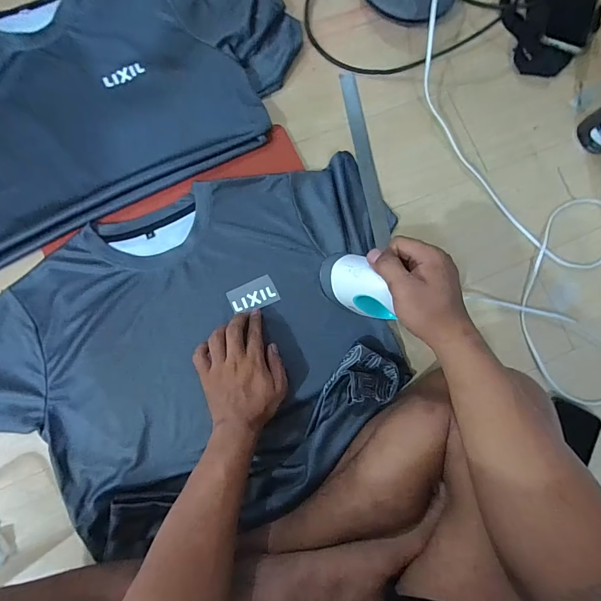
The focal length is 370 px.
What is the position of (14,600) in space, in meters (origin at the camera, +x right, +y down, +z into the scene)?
(-0.257, 0.269, 0.328)

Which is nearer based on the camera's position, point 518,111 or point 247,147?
point 247,147

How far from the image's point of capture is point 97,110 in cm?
54.4

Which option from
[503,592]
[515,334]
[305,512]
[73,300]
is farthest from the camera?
[515,334]

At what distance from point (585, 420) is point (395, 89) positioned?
22.83 inches

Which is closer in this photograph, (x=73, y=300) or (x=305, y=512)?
(x=305, y=512)

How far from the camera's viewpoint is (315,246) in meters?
0.528

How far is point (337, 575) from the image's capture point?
1.288 feet

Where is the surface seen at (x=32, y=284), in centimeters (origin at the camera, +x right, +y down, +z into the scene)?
(-36.2, -2.1, 49.3)

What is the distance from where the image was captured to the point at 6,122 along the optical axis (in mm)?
521

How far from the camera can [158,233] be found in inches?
20.24

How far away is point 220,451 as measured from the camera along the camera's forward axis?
41.3 cm

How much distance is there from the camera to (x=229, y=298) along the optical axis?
0.517 metres

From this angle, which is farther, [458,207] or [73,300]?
[458,207]

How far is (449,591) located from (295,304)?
359 millimetres

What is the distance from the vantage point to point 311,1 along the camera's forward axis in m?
0.586

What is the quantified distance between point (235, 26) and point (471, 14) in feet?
1.303

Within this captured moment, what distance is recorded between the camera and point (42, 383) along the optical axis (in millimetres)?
478

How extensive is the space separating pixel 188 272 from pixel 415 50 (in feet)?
1.695

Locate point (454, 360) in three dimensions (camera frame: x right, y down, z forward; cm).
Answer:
(14.5, 5.6, 34.2)

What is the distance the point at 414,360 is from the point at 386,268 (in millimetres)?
235

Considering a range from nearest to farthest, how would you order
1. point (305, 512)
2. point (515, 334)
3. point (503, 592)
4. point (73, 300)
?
1. point (503, 592)
2. point (305, 512)
3. point (73, 300)
4. point (515, 334)

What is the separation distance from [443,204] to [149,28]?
51.1 centimetres
